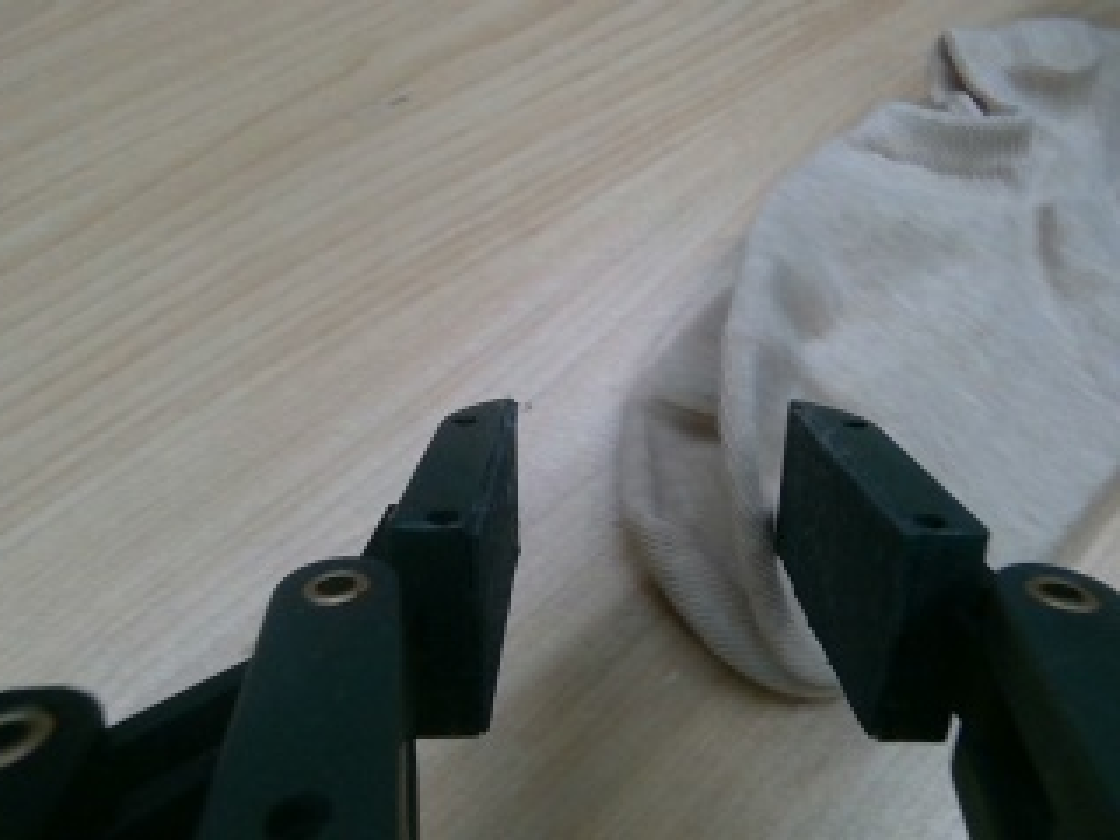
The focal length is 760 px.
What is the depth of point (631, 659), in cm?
13.0
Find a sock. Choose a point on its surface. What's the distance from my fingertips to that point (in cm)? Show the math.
Where the fingertips would meet: pixel (642, 471), depth ≈ 11.4 cm
Sock: pixel (981, 271), depth ≈ 16.6 cm
Forward = object depth − fingertip depth = 16.6 − 11.4 = 5.2 cm
Right of the fingertips ≈ 7.9 cm
Down from the fingertips ≈ -4.0 cm
Distance = √(forward² + right² + down²) = √(5.2² + 7.9² + (-4.0)²) = 10.3 cm
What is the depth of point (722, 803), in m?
0.12
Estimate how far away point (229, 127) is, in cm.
19.8
